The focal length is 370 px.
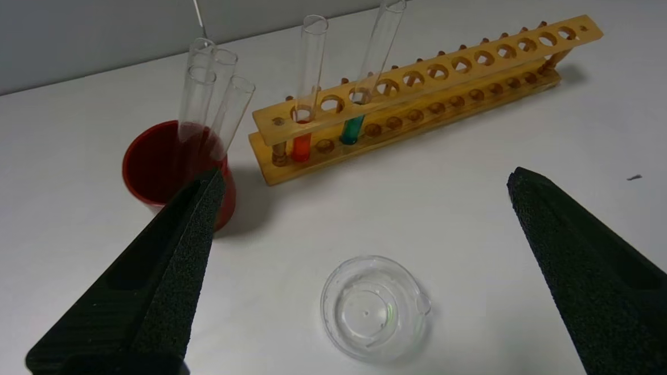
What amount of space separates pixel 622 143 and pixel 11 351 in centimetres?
68.7

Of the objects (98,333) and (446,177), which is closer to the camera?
(98,333)

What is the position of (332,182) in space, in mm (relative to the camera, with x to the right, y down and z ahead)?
(0, -6, 403)

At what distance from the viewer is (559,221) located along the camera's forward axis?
0.310ft

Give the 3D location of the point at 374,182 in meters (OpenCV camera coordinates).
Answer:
(0.045, -0.005, 0.407)

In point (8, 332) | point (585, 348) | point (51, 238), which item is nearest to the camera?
point (585, 348)

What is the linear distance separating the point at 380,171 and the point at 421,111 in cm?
9.3

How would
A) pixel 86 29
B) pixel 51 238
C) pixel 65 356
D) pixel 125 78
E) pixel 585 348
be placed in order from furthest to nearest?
pixel 125 78 > pixel 86 29 > pixel 51 238 > pixel 585 348 > pixel 65 356

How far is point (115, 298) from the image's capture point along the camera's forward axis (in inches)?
2.88

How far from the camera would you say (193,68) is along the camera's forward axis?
0.239 metres

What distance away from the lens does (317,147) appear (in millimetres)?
406

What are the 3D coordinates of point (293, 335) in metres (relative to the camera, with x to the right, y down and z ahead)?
(-0.036, 0.134, 0.330)

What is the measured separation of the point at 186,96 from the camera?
0.254 m

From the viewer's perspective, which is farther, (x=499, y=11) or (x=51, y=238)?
(x=499, y=11)

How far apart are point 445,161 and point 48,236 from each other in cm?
42.0

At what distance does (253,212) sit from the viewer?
380 millimetres

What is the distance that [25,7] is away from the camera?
354mm

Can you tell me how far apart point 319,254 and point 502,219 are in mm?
204

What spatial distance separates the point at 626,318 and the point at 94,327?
0.336 ft

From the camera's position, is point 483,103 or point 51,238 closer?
point 51,238

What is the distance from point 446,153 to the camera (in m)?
0.433

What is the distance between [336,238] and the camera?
37.5cm

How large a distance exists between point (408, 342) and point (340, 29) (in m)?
0.405
